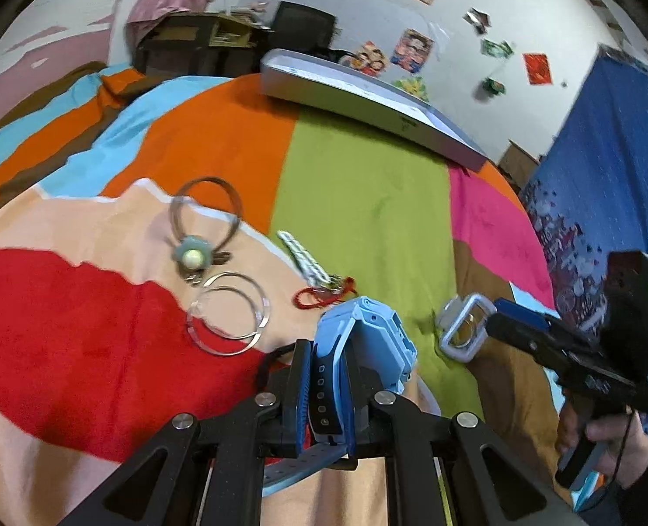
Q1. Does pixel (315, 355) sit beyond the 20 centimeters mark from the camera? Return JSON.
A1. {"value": false}

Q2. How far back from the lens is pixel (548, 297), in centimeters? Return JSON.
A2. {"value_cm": 37.3}

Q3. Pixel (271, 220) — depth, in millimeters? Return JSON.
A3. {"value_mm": 215}

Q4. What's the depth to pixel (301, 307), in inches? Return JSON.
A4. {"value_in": 7.1}

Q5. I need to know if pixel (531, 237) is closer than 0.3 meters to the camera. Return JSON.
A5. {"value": false}

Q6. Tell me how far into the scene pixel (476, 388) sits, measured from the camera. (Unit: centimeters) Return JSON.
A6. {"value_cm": 19.2}

